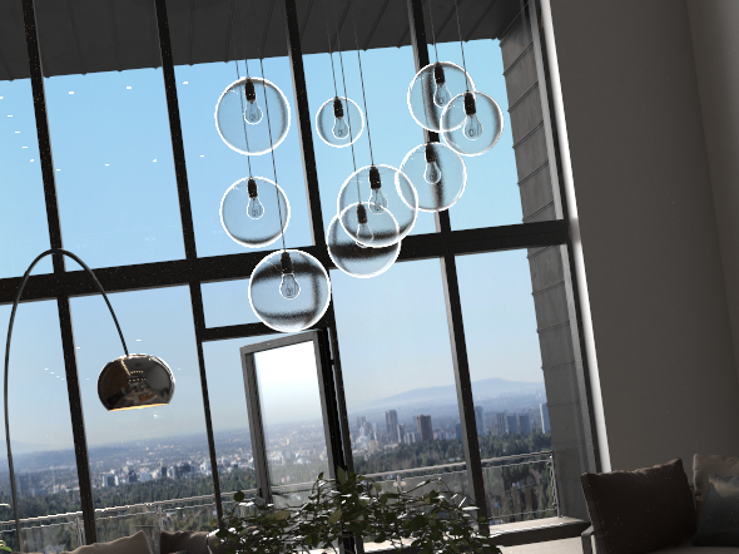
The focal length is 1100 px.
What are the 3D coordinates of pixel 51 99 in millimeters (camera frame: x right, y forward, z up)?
(-2091, 7261, 1160)

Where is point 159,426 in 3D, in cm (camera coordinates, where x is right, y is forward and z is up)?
(-137, 706, -98)

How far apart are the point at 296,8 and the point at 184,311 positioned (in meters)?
2.15

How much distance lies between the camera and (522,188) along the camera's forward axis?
7743 millimetres

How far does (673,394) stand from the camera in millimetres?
7428

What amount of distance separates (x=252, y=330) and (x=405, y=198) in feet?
13.4

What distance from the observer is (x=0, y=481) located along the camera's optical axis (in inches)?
269

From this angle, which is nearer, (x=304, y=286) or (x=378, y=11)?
(x=304, y=286)

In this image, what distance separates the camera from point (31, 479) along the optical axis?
686cm

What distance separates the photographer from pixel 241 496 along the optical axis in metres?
1.26

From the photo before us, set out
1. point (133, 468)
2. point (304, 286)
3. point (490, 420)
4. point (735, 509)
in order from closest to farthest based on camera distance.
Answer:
point (304, 286) < point (735, 509) < point (133, 468) < point (490, 420)

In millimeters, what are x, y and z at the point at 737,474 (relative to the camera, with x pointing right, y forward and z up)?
(2055, 6212, -1111)

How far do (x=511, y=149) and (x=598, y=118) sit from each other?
60 centimetres

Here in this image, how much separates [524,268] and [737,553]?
2588 millimetres

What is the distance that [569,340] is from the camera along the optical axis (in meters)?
7.64

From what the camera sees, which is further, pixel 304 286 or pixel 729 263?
pixel 729 263

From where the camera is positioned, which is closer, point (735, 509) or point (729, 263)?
point (735, 509)

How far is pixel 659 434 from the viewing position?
290 inches

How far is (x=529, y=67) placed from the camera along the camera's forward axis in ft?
25.9

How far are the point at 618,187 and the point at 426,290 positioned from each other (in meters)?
1.44

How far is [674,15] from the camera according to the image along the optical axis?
783 centimetres

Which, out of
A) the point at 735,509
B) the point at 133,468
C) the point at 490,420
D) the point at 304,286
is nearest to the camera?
the point at 304,286

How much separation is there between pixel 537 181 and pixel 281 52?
196 centimetres
